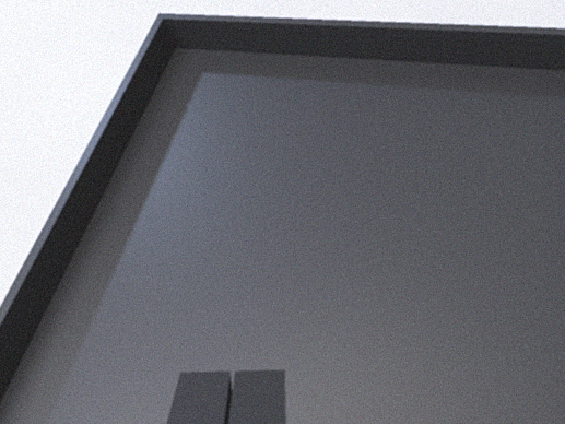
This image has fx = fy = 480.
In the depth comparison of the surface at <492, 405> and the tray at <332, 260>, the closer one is the surface at <492, 405>.
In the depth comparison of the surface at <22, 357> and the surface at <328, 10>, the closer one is the surface at <22, 357>.
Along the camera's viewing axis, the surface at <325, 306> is 0.16 m out.
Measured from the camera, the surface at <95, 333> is 0.16 m away.
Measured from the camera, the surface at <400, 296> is 0.15 m away.
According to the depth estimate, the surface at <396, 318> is 0.15 m from the camera.
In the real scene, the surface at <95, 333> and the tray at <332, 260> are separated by 0.08 m, point to point.
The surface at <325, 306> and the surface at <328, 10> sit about 0.15 m from each other.
